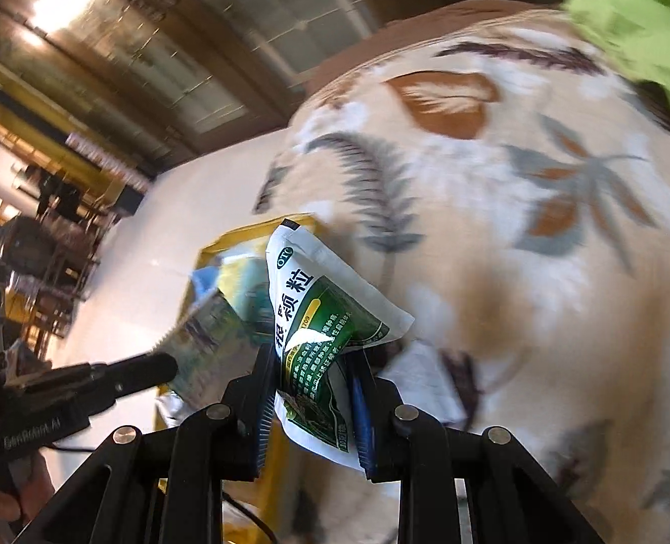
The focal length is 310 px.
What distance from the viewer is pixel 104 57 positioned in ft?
3.311

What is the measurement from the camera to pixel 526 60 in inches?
10.15

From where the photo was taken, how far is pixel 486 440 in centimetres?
6.8

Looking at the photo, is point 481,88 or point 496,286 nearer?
point 496,286

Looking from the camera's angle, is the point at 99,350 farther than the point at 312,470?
Yes

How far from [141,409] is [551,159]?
1.492 metres

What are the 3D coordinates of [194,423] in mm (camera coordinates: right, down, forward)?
(-35, 39, 67)

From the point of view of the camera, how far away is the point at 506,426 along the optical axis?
0.164 m

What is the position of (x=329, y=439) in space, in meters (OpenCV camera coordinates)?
(-0.001, 0.058, 0.098)

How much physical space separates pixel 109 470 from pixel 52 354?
3921 mm

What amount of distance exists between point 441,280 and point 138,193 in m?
2.691

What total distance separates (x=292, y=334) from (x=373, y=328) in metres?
0.030

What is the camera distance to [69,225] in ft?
7.874

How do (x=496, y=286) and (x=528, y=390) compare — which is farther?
(x=496, y=286)

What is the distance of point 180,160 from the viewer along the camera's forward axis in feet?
6.411

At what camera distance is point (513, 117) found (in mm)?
242

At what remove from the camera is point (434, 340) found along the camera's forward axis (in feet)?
0.700
